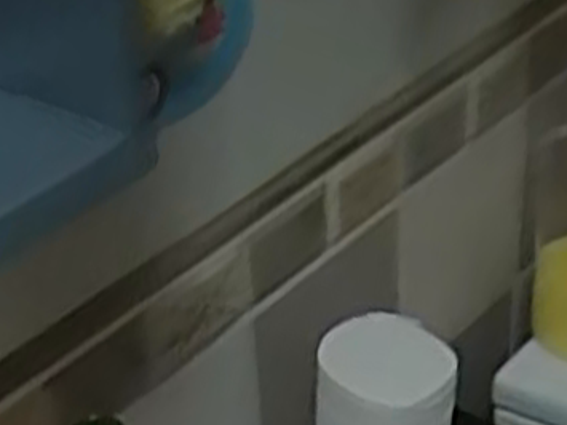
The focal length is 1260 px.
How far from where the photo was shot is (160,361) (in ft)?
2.087

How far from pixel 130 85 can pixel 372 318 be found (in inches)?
12.96

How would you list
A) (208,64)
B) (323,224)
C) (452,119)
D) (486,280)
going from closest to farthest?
1. (208,64)
2. (323,224)
3. (452,119)
4. (486,280)

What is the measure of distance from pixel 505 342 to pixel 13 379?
52.5 cm

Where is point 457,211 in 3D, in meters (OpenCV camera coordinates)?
(0.119, 0.000, 0.886)

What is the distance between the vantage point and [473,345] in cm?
101.9

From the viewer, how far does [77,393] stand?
60.2cm

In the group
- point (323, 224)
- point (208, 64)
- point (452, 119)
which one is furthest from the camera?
point (452, 119)

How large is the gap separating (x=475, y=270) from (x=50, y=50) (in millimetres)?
576

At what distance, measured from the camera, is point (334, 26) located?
3.247ft

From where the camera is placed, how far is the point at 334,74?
1.078m

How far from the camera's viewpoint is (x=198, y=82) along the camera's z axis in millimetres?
584

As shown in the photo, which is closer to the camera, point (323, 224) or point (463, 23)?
point (323, 224)

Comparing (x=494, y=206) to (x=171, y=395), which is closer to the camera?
(x=171, y=395)

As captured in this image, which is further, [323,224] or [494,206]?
[494,206]

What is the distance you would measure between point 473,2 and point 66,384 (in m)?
0.445

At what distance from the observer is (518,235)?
940 millimetres

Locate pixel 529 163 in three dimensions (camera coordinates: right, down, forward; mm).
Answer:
(170, -33, 899)

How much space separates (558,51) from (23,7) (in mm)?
608

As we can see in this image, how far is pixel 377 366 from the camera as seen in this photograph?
2.259 feet

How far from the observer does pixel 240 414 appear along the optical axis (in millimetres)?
757

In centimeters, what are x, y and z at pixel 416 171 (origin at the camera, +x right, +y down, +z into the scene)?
(8.1, -2.5, 79.5)

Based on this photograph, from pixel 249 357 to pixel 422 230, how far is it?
0.197 meters
